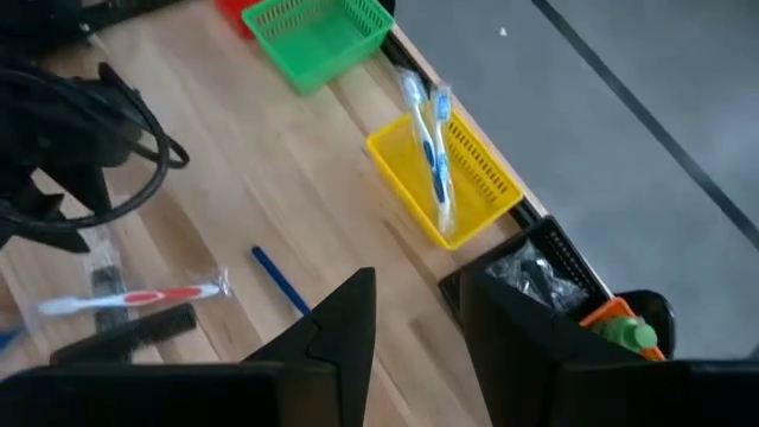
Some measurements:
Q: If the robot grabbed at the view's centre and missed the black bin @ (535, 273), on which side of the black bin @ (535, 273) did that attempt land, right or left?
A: Left.
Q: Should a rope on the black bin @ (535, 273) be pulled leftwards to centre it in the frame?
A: Yes.
